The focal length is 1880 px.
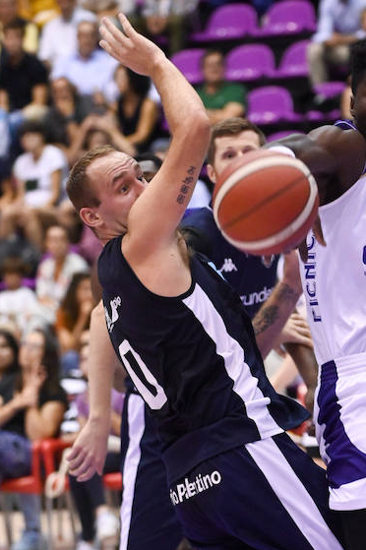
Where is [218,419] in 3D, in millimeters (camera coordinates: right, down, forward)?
(98, 394, 5111)

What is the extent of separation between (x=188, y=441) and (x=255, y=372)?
0.92 ft

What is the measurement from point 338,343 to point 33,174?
1188cm

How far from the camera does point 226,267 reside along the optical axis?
6.42 meters

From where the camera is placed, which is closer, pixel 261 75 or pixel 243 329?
pixel 243 329

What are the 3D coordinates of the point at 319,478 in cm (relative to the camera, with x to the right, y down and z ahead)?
(37, 56, 511)

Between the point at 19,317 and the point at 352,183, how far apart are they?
399 inches

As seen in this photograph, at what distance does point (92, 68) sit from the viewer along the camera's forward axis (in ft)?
58.3

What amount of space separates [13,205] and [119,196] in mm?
11071

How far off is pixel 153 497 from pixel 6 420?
6749mm

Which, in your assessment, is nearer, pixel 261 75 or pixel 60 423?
pixel 60 423

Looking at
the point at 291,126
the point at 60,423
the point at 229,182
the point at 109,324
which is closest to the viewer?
the point at 229,182

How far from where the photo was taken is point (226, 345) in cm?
512

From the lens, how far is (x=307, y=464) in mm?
5143

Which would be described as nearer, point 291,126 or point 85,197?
point 85,197

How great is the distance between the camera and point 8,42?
17.9m

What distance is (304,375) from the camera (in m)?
6.71

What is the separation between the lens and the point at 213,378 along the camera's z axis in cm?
511

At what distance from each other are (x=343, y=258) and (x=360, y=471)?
1.82 ft

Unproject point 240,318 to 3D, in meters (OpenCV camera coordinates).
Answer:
(0.16, 0.12, 5.24)

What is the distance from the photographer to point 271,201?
430 cm

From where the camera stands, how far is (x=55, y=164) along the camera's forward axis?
16.5m

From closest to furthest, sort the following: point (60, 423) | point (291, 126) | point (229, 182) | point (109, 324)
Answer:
1. point (229, 182)
2. point (109, 324)
3. point (60, 423)
4. point (291, 126)
